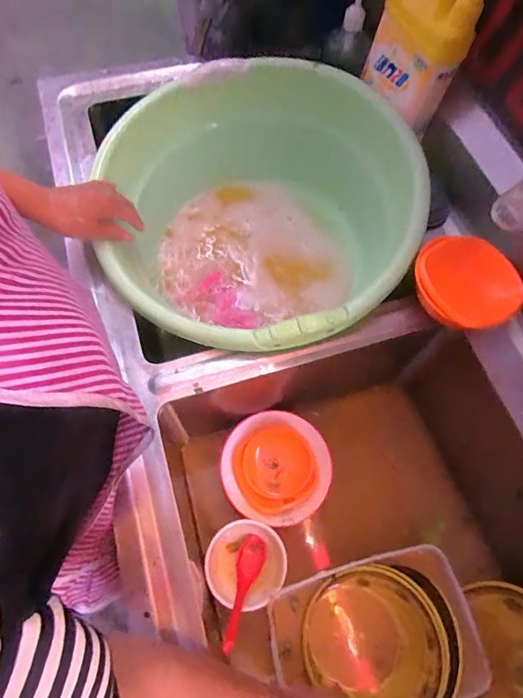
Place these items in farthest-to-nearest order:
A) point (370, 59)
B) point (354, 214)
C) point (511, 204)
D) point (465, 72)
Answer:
point (354, 214), point (370, 59), point (465, 72), point (511, 204)

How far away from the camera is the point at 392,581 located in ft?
1.876

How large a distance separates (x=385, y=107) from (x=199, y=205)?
0.361 m

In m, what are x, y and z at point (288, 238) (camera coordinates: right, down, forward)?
(0.050, -0.204, 0.793)

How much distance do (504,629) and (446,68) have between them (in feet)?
2.519

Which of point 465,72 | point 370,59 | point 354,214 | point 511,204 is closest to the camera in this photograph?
point 511,204

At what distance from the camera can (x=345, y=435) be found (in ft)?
2.341

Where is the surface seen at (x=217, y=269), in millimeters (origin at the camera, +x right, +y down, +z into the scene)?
(-77, -137, 743)

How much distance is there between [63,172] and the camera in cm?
65.7

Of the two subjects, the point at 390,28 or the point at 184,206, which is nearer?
the point at 390,28

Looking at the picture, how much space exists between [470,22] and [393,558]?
68.8 centimetres

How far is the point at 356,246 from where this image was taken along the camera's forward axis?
2.473 feet

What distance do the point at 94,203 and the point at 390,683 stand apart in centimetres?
69.6

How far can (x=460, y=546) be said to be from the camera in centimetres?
65.5

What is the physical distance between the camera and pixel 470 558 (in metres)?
0.649

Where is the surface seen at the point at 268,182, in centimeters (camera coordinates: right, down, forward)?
(1.4, -31.1, 80.4)

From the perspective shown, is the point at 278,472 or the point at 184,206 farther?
the point at 184,206

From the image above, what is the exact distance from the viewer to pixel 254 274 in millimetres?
746

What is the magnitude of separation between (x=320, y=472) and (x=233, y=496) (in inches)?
5.44

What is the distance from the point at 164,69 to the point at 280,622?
89.8 centimetres

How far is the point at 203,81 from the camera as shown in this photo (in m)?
0.724

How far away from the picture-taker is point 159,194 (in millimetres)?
809
